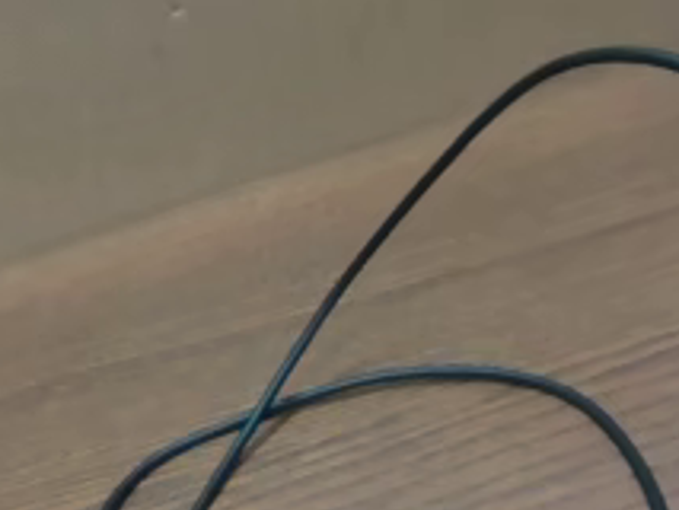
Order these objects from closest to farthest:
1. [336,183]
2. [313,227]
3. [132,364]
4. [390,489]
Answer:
[390,489] → [132,364] → [313,227] → [336,183]

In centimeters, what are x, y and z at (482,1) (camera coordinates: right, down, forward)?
(7.7, -14.4, 61.1)

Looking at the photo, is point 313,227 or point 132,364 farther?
point 313,227

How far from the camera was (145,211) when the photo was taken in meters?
0.63

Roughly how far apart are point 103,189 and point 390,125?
0.576ft

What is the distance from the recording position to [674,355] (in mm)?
403

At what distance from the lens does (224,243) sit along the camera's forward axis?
0.57 m

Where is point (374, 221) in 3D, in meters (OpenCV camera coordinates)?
(0.015, -0.017, 0.544)

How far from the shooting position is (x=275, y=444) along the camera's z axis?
40.8 centimetres

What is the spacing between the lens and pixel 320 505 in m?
0.37

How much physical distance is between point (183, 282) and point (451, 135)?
179mm

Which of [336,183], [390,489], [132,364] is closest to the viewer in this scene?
[390,489]

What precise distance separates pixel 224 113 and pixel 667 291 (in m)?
0.28

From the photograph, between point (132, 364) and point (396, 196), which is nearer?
point (132, 364)

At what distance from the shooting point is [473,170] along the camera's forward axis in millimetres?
566

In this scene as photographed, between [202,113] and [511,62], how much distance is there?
181 mm

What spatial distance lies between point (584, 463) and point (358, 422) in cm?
8.5

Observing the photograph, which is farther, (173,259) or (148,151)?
(148,151)

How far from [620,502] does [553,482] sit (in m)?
0.02

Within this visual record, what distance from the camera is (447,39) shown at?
61.6cm

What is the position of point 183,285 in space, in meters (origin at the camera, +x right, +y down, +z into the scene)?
(-0.083, 0.016, 0.537)

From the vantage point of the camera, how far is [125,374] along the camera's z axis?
476 millimetres

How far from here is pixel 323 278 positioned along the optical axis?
0.51 m
